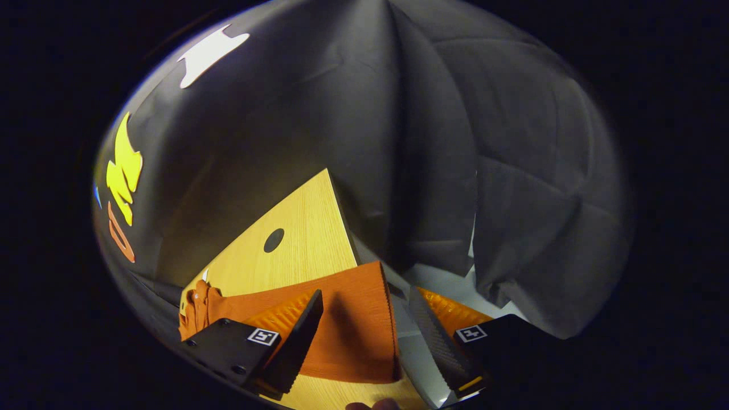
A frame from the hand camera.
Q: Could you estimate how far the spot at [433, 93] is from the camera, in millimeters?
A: Maybe 295 mm.
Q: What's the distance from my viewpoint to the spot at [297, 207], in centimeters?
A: Its depth is about 32.6 cm.
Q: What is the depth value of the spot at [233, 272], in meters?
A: The spot at [233, 272] sits about 0.287 m away.
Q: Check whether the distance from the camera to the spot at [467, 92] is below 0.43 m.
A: Yes.
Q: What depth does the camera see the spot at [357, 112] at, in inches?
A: Roughly 12.6 in.
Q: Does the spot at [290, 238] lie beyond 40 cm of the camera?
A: No.
